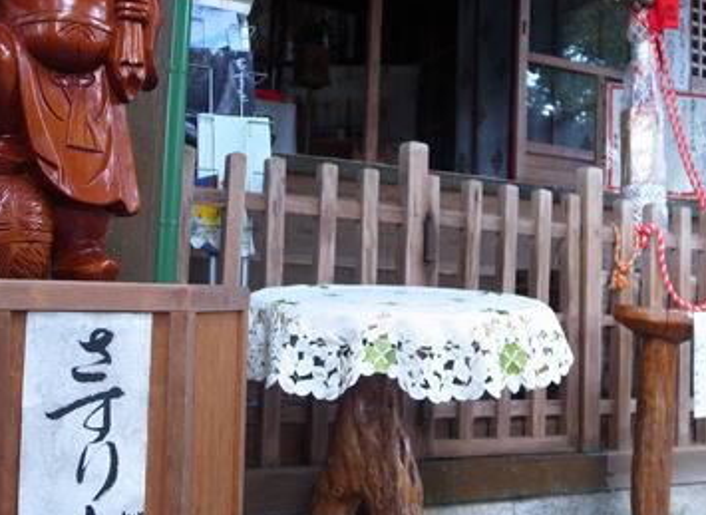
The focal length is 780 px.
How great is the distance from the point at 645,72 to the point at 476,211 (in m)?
2.57

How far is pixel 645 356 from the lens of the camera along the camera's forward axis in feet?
10.1

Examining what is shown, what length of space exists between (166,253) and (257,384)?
808mm

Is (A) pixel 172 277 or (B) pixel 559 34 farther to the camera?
(B) pixel 559 34

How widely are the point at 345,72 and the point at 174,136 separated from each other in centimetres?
650

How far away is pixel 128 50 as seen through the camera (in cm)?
180

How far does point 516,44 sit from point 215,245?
165 inches

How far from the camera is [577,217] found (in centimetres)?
356

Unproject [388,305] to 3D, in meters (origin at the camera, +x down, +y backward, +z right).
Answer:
(0.13, -2.13, 0.10)

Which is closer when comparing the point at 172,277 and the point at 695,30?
the point at 172,277

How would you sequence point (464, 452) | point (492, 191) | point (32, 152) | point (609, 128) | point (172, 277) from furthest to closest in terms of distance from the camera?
point (609, 128), point (492, 191), point (464, 452), point (172, 277), point (32, 152)

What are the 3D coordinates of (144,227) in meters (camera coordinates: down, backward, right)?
(-0.10, -2.52, -0.66)

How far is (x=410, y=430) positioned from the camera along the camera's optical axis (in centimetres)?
323

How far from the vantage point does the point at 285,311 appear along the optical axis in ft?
7.09

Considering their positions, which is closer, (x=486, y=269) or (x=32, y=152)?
(x=32, y=152)

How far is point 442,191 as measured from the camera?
4100 millimetres

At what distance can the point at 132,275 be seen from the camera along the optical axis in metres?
2.50

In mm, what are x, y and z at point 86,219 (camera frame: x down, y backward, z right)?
(-86, -1806, -596)

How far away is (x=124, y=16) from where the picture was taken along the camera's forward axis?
71.3 inches

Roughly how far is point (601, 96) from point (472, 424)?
4433 millimetres

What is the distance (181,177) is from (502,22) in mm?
5054

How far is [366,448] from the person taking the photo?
241 centimetres

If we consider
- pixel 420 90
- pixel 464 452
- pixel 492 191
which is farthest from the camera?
pixel 420 90
